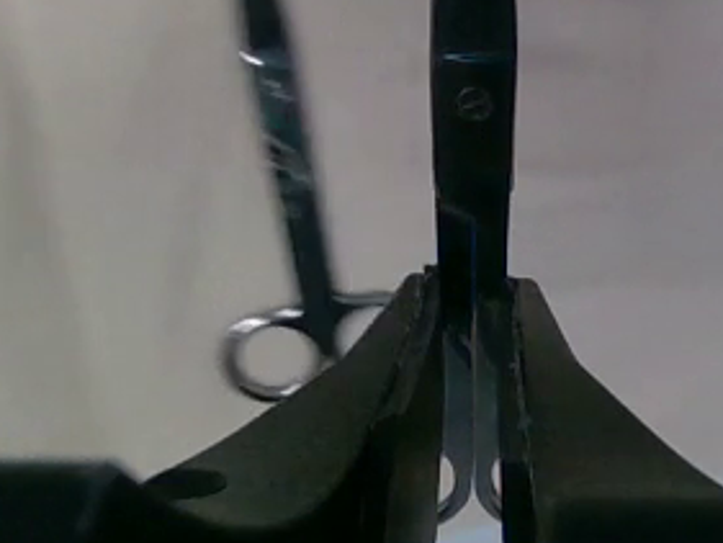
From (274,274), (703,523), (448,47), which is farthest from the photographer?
(274,274)

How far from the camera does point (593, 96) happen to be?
0.24 m

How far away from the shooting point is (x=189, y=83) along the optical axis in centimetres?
23.1

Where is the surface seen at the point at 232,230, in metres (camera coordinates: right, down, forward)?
(-0.030, -0.010, 0.253)

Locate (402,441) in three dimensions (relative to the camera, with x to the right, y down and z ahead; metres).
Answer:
(0.004, 0.014, 0.089)

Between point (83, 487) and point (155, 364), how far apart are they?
24.0 centimetres

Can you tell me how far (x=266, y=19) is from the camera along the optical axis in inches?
8.81

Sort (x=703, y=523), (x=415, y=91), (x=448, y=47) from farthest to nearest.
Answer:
(x=415, y=91) → (x=448, y=47) → (x=703, y=523)

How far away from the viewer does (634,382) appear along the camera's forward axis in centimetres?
29.0

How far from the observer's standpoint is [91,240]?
0.25 metres

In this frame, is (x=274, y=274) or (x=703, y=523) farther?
(x=274, y=274)

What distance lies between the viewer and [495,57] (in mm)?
111

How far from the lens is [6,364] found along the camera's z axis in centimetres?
26.9

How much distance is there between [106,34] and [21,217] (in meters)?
0.05

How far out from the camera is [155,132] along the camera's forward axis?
0.24 metres

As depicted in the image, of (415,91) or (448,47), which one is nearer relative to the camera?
(448,47)

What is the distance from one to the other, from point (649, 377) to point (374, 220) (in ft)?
0.32

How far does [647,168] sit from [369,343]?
0.516 feet

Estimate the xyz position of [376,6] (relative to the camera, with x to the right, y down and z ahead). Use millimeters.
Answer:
(4, -59, 224)

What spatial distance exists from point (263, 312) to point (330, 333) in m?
0.02

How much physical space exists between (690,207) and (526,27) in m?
0.07

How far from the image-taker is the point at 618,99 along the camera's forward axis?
9.45 inches
